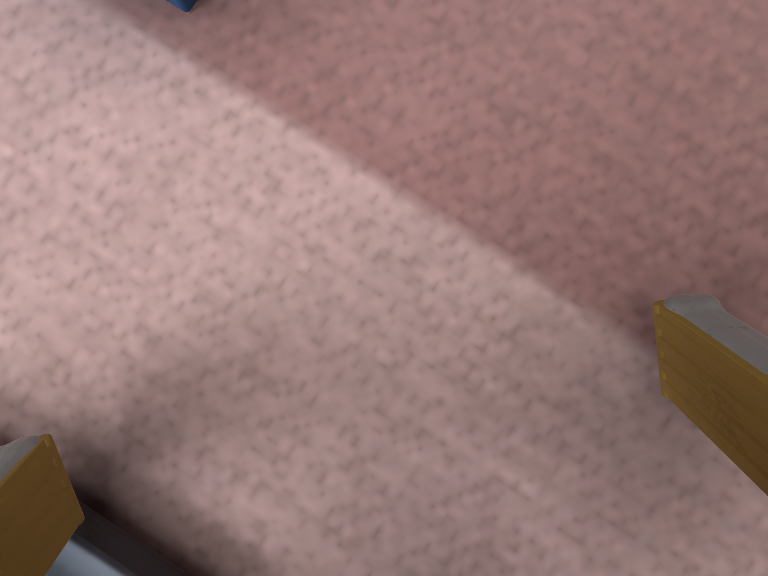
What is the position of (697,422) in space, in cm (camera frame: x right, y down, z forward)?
(6.7, 2.9, 15.2)

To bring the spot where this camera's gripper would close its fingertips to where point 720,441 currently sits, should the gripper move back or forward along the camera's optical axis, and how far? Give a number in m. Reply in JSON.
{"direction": "back", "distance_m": 0.028}

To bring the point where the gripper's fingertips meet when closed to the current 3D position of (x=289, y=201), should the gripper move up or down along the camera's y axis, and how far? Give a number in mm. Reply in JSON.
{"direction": "up", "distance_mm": 53}

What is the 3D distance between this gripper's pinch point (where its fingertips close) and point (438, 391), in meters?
0.03

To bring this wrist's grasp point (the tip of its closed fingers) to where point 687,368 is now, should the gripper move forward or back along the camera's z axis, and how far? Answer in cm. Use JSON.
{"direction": "back", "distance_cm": 1.9}

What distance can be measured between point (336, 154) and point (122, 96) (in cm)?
6.2

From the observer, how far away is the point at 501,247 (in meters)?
0.19

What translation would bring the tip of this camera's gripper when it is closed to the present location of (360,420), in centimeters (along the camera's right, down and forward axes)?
(0.0, 0.6, 2.0)

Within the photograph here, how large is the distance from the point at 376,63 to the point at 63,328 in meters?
0.11

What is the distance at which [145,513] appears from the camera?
0.19 m

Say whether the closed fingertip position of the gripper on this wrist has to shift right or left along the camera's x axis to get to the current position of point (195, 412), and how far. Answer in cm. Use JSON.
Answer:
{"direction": "left", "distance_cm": 4.5}

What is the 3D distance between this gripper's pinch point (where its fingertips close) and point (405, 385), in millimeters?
24

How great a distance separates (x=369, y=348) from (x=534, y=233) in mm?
54

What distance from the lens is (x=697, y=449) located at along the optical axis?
187mm

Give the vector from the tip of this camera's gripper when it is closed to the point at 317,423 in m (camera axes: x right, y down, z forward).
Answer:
(-0.012, 0.007, 0.021)

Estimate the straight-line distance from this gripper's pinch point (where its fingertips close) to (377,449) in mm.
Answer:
25

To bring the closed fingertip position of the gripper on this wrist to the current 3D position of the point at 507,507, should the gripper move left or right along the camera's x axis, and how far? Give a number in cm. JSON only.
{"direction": "right", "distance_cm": 3.9}

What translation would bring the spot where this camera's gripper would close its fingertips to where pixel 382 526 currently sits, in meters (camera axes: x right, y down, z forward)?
(0.006, 0.034, 0.019)

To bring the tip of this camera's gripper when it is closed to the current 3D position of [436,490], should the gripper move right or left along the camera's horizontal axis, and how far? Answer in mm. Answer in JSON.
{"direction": "right", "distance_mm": 20}

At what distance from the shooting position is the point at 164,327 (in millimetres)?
193
